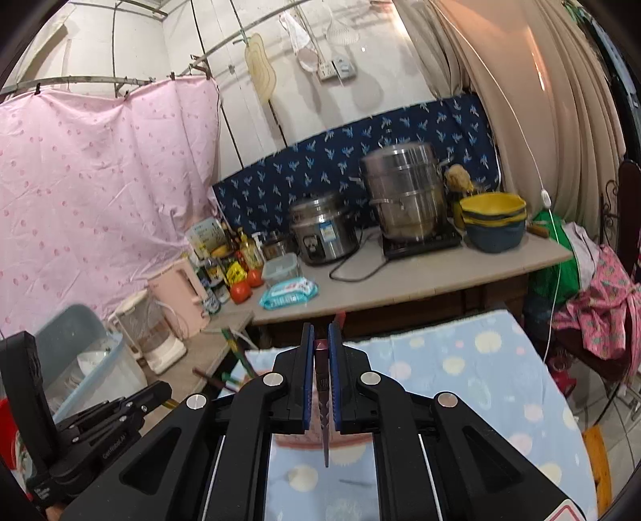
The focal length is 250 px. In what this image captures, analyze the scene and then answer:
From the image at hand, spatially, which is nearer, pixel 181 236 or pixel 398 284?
pixel 398 284

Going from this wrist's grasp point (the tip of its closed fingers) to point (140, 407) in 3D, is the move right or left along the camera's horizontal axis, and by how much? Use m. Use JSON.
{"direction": "left", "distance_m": 0.136}

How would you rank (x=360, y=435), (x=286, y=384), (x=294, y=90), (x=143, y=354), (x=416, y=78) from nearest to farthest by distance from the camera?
(x=286, y=384)
(x=360, y=435)
(x=143, y=354)
(x=416, y=78)
(x=294, y=90)

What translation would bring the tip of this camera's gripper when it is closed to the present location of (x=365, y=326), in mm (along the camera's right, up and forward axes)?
(147, -157, 695)

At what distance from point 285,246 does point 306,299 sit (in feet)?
1.523

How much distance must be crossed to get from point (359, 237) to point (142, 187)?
3.362ft

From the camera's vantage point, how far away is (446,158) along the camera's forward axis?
955 millimetres

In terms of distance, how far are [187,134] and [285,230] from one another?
0.762 meters

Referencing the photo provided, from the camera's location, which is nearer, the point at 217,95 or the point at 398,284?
the point at 398,284

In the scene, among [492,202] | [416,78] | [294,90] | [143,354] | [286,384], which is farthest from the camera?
[294,90]

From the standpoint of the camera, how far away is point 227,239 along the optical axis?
1.190m

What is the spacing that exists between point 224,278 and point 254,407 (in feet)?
3.602

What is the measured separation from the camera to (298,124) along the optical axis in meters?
1.123

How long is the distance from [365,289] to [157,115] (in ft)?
3.990

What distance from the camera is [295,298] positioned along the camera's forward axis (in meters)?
0.786

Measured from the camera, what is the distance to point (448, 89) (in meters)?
0.822

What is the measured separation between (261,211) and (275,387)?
1301 millimetres

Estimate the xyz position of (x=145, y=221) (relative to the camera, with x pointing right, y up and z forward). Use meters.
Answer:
(-0.722, 0.198, 0.814)

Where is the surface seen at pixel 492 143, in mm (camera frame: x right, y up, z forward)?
(734, 543, 783)

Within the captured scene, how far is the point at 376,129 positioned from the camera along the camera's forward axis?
96.4cm

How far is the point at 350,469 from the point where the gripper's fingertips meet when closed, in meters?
0.308

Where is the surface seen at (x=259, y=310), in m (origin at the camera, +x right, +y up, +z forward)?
(-0.215, -0.142, 0.828)

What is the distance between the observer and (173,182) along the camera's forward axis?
98.0 centimetres

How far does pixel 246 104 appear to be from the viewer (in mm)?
1108

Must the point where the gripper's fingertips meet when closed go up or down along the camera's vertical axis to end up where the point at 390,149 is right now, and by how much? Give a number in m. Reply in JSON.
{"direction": "up", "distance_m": 0.415}

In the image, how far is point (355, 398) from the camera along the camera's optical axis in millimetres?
70

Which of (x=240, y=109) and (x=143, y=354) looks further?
(x=240, y=109)
